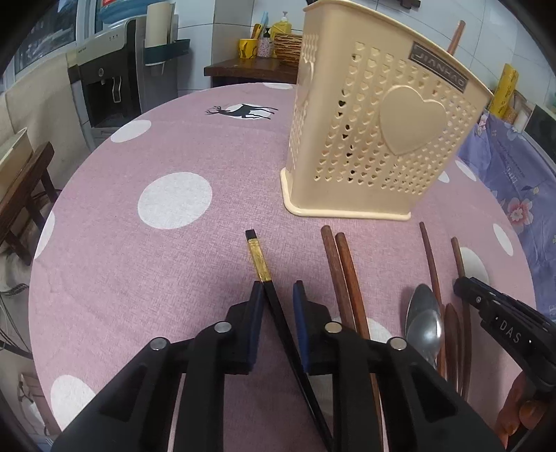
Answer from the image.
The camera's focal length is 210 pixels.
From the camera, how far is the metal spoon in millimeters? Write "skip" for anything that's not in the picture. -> 112
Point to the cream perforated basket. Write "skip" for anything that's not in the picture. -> <375, 139>
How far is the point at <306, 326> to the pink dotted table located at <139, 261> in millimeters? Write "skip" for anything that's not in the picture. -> 125
